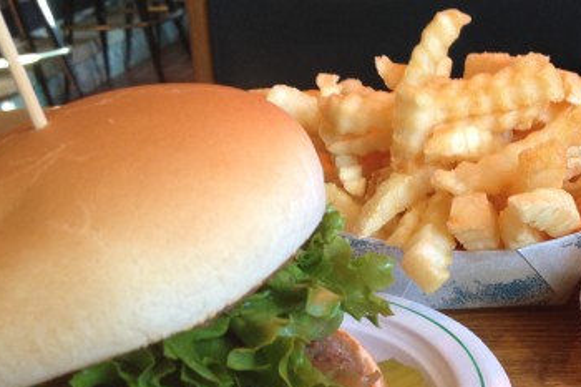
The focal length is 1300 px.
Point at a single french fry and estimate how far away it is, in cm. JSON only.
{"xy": [430, 246], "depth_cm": 44.8}
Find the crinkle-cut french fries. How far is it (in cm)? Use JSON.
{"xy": [473, 146], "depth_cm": 46.5}
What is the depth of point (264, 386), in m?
0.360
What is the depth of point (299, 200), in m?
0.364
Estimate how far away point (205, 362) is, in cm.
35.0
